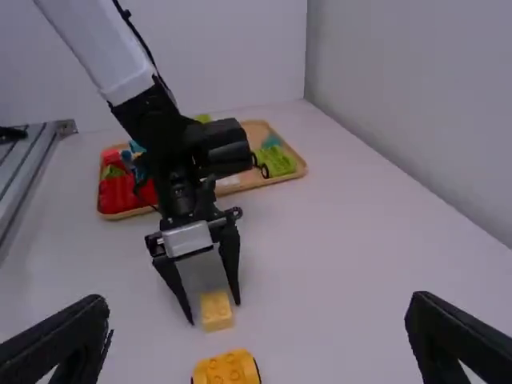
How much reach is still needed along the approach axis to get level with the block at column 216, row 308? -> Approx. 18.3 centimeters.
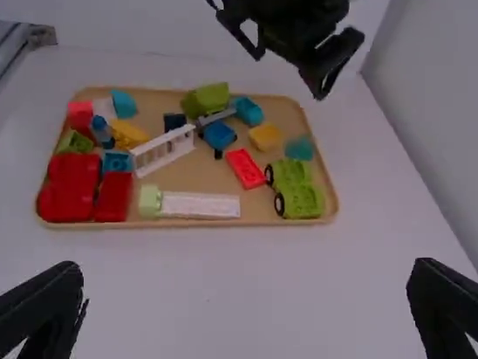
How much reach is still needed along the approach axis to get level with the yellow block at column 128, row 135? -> Approx. 35.2 centimeters.
